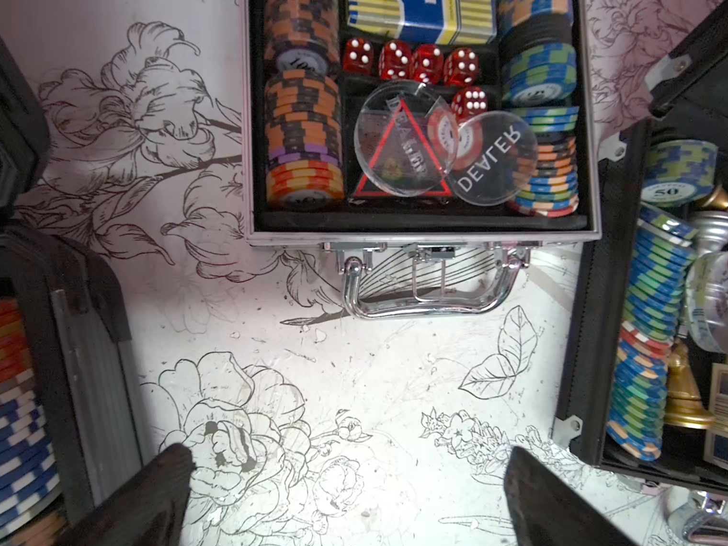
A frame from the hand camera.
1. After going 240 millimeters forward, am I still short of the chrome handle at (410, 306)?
Nope
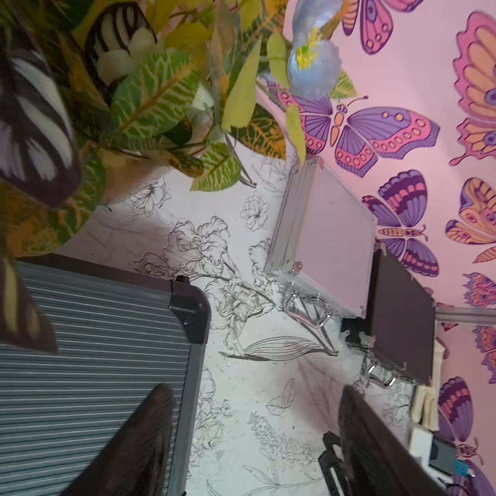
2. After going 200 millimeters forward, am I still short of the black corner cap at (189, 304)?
Nope
